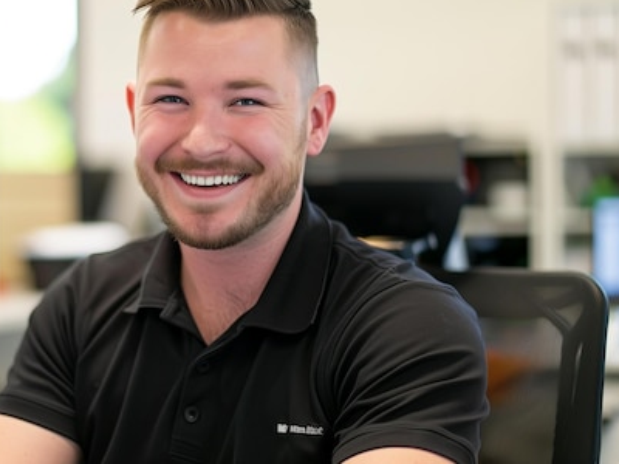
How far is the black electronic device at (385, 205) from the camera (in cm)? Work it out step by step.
Endpoints: (304, 182), (466, 182)
Real span: about 21.1 cm
Span in the image = 466 - 304 = 162 px
Focal length: about 1010 px
Distance = focal length * real span / span in the image = 1010 * 21.1 / 162 = 131.5 cm
